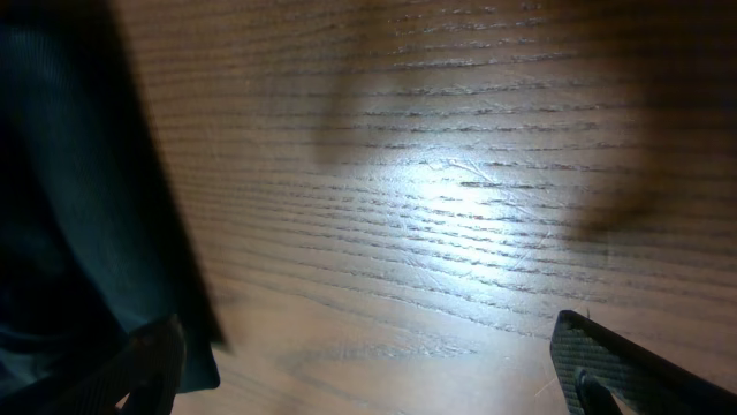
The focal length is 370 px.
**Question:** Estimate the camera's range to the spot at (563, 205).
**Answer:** 9.9 cm

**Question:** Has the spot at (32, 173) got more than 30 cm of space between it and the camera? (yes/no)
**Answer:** no

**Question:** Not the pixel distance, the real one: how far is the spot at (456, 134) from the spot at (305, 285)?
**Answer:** 9.2 cm

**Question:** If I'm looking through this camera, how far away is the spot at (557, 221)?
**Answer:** 10.3 cm

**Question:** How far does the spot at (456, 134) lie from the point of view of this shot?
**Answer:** 10.0 cm

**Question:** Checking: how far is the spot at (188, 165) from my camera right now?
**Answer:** 14.4 cm

